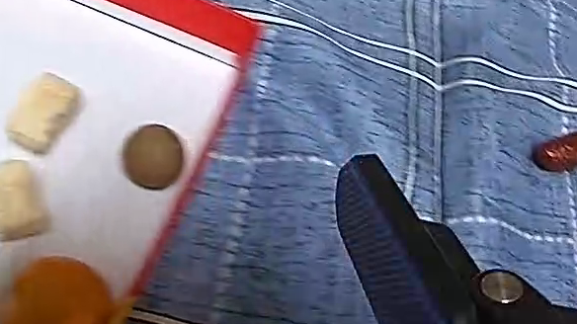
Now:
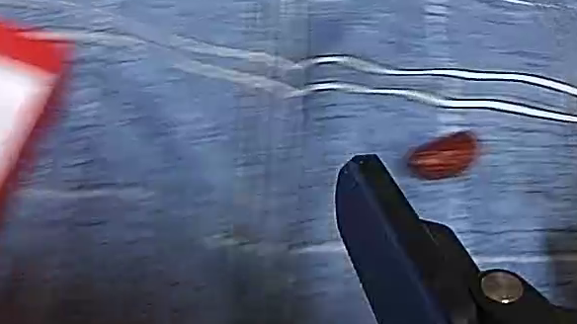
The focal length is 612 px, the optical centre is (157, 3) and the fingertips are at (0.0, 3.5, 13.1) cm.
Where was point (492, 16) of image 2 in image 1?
out of view
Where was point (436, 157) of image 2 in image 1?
[557, 152]
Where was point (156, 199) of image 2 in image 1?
[334, 168]
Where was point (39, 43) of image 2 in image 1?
[232, 20]
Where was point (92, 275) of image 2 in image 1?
[271, 233]
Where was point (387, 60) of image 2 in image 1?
[515, 66]
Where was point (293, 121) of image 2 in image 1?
[440, 111]
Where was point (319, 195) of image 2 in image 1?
[469, 173]
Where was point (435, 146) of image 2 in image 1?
[557, 142]
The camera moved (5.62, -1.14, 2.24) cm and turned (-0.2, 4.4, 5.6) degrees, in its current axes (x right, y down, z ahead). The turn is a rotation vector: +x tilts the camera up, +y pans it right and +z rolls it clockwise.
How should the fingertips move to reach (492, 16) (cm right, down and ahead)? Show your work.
In image 1: out of view, so can't triangulate
Estimated depth: about 27.7 cm
Right of the camera: about 17.0 cm
Down from the camera: about 0.7 cm
Offset = (right, down, depth) - fingertips = (17.0, 0.7, 27.7) - (0.0, 3.5, 13.1) = (17.0, -2.8, 14.6) cm
If I closed now, would that point be between the fingertips? no
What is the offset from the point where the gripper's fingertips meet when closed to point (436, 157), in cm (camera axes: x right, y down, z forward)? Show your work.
In image 1: (557, 152)
Lens distortion: too large to triangulate
Estimated depth: about 20.7 cm
Right of the camera: about 10.5 cm
Down from the camera: about 5.8 cm
Offset = (right, down, depth) - fingertips = (10.5, 5.8, 20.7) - (0.0, 3.5, 13.1) = (10.5, 2.3, 7.6) cm
If I closed now, would that point be between the fingertips? no
